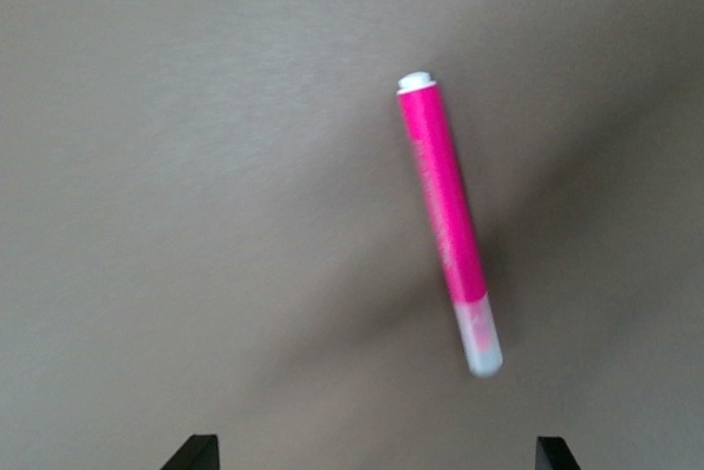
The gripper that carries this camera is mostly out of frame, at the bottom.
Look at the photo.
Does the end effector have to travel left to line up with the pink marker at (x=419, y=94)? -> No.
From where this photo was taken, how far away is the pink marker at (x=419, y=94)? -> Roughly 21.1 centimetres.
Estimate the vertical offset, in the gripper's frame, from the end-effector axis to the pink marker at (x=419, y=94). -> Up 11.7 centimetres.
